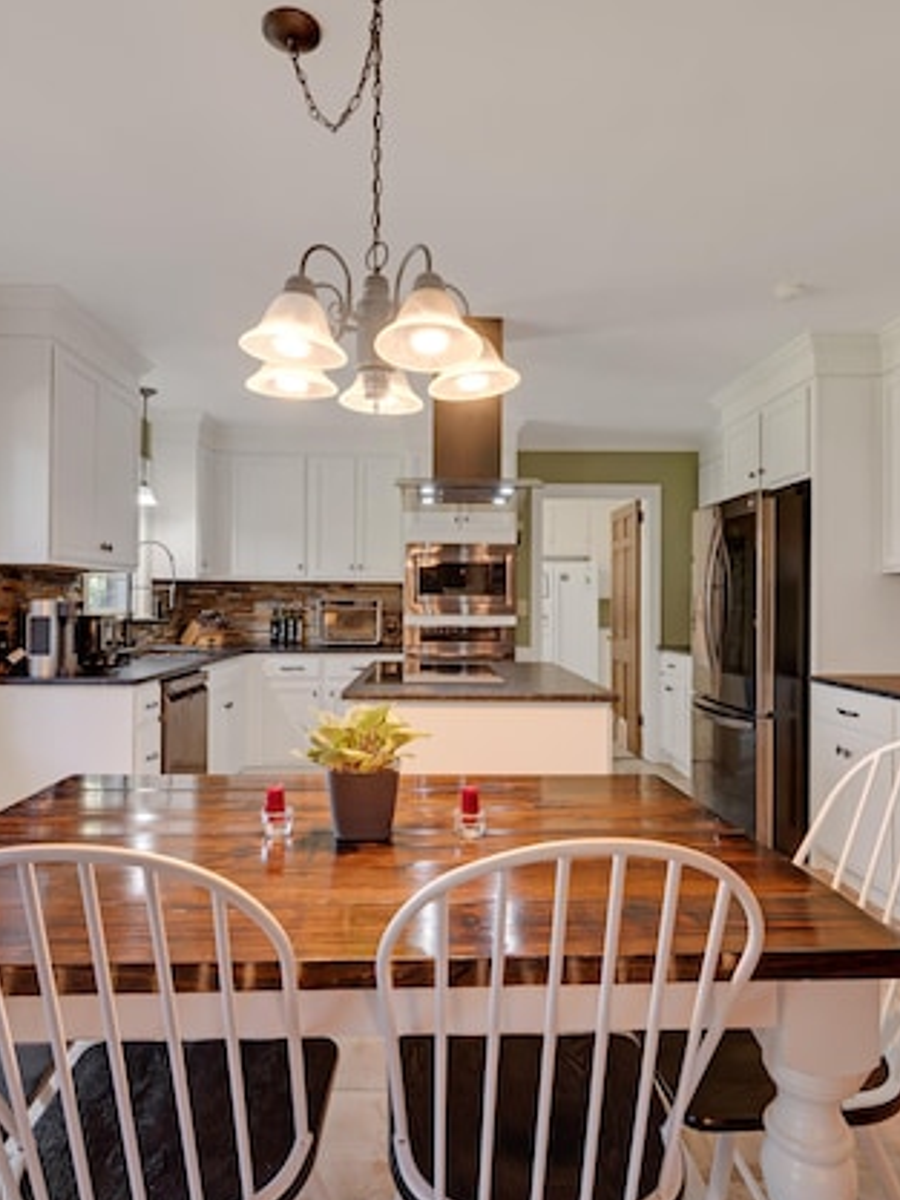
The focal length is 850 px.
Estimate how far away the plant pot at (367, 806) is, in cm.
151.1
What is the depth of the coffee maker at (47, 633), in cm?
349.8
